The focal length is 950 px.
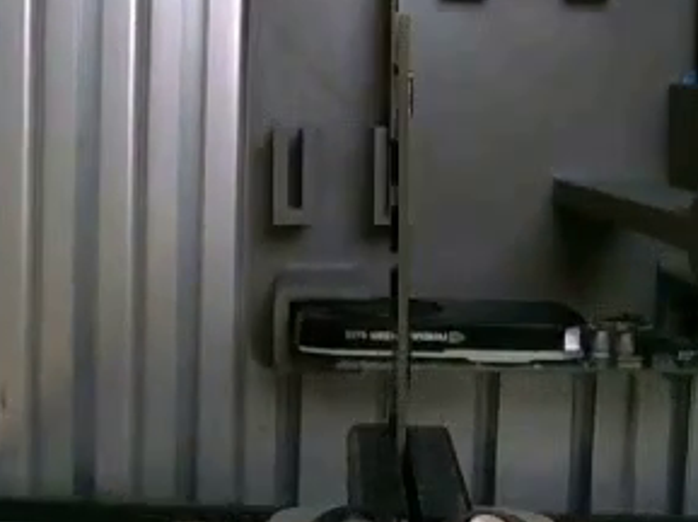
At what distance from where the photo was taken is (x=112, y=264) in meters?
0.365

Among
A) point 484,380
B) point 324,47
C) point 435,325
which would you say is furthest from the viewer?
point 484,380

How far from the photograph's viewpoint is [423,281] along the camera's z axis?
367 mm

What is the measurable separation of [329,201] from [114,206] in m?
0.082

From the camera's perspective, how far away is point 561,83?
361 mm

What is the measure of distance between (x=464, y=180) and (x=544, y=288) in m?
0.052

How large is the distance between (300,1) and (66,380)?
17.2cm

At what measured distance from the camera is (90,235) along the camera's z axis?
0.363 m

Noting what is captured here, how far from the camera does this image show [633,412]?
391 millimetres

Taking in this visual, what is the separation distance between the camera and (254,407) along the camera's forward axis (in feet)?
1.241

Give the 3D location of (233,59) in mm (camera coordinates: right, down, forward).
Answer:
(-44, -77, 358)

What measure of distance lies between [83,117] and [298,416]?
5.66 inches

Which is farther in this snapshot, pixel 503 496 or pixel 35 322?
pixel 503 496

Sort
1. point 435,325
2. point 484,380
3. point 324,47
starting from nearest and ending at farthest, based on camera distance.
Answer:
point 435,325 < point 324,47 < point 484,380

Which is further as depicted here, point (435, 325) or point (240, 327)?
point (240, 327)

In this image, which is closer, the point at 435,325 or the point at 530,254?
the point at 435,325

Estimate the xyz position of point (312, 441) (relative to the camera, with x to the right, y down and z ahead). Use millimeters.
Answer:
(-15, 70, 382)

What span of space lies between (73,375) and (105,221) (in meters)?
0.062

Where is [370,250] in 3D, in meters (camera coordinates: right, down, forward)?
(0.008, -0.005, 0.363)

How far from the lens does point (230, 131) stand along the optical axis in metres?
0.362

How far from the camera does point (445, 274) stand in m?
0.367

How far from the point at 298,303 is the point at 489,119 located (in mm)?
104

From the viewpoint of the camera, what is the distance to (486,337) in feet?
0.977
